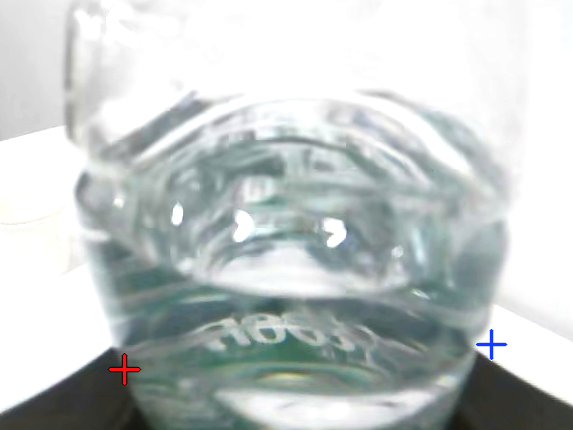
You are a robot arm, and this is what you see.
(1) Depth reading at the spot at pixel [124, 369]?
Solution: 7.6 cm
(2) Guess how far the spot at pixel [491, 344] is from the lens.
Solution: 45.8 cm
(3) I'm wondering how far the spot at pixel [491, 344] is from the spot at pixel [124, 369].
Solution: 45.9 cm
